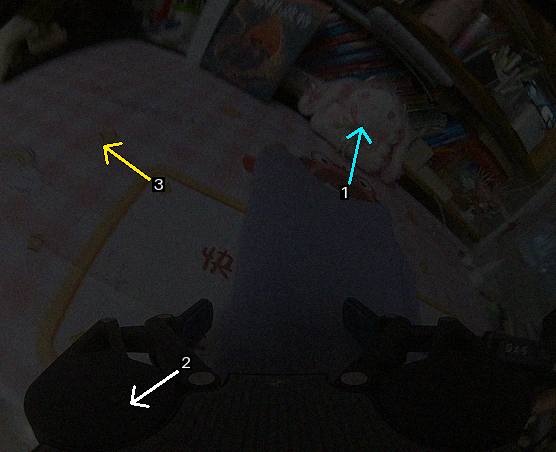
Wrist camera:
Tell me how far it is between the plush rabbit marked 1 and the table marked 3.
About 400 mm.

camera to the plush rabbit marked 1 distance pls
About 418 mm.

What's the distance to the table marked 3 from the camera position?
About 208 mm.

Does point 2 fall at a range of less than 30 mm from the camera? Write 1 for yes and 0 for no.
0

